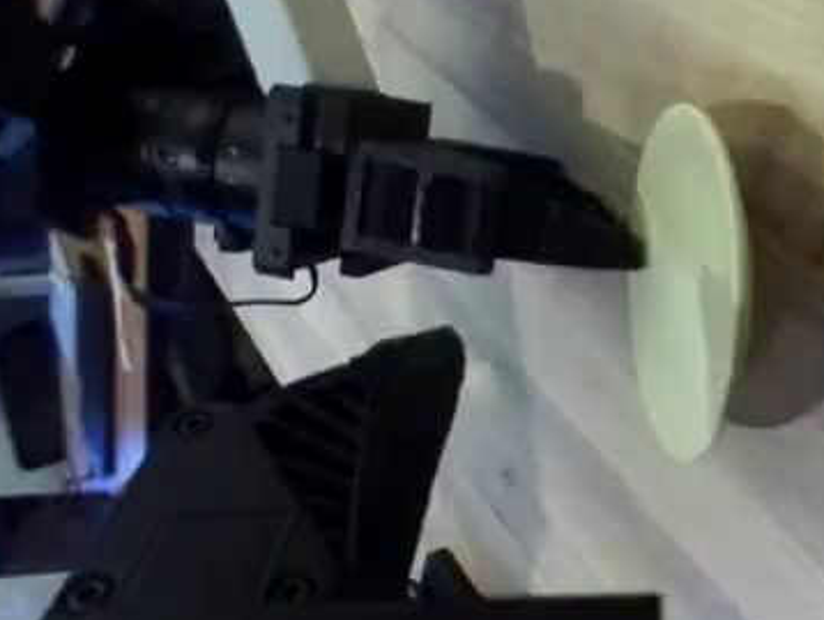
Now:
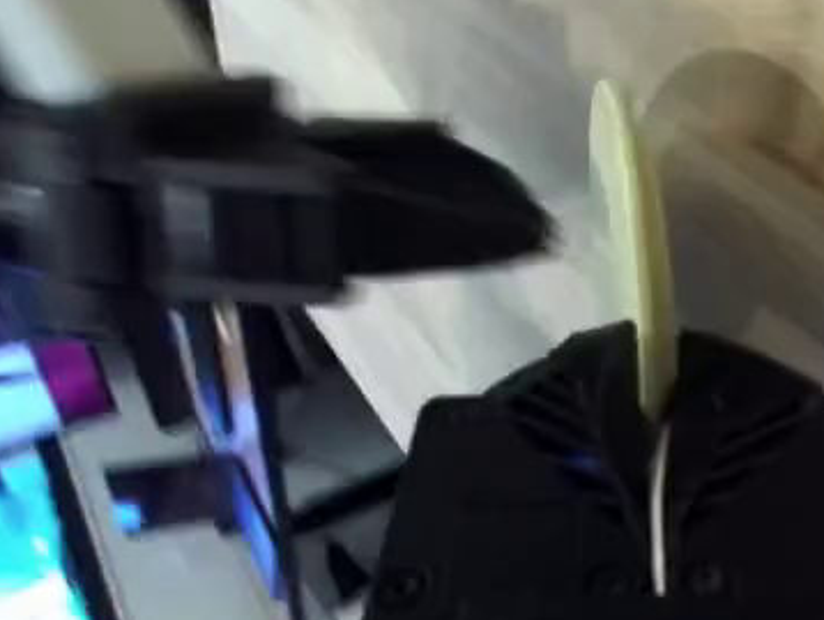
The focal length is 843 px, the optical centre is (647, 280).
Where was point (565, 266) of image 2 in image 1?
[548, 296]
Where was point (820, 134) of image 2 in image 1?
[791, 197]
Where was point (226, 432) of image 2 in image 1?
[105, 471]
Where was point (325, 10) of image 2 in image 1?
hidden
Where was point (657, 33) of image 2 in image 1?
[662, 109]
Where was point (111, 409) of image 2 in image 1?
out of view
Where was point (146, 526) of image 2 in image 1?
out of view
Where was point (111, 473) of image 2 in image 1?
out of view
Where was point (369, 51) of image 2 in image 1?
hidden
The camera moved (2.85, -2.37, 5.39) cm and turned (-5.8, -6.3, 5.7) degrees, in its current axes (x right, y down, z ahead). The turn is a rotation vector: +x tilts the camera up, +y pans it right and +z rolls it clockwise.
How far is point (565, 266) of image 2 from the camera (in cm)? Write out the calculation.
Same point in image 1: (548, 296)
Lens distortion: small
Corrected for the turn = (548, 296) rotated by (5.8, 6.3, -5.7) degrees = (639, 216)
Shift in x = 639 - 565 = 74 px
Pixels from centre = 639 - 647 = -8 px
Depth = (focal length * move right - pixels from centre * move ahead) / shift = (843 * 2.85 - (-8) * 5.39) / 74 = (2402.55 - (-43.12)) / 74 = 2445.67 / 74 = 33.0 cm
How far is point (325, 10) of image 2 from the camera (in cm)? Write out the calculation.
Same point in image 1: hidden, so can't triangulate
Estimated depth ≈ 45.0 cm
